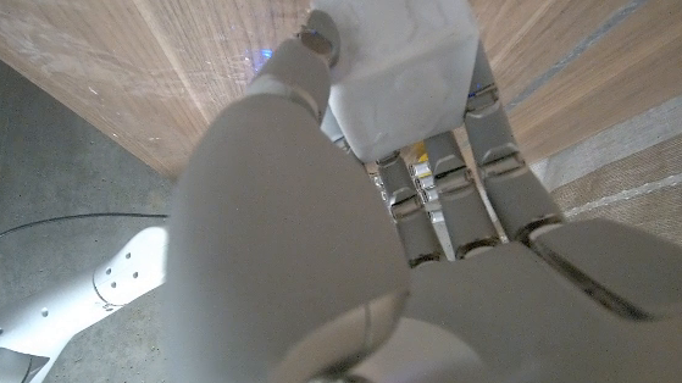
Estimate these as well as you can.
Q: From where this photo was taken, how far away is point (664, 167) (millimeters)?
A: Close to 375mm.
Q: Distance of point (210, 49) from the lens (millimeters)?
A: 204mm.
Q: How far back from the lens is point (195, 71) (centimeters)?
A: The depth is 22.3cm.
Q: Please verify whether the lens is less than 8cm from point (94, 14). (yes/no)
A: no
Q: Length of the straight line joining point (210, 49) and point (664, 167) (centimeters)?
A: Best guess: 58.3cm.
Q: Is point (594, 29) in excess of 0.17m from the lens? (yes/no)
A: yes
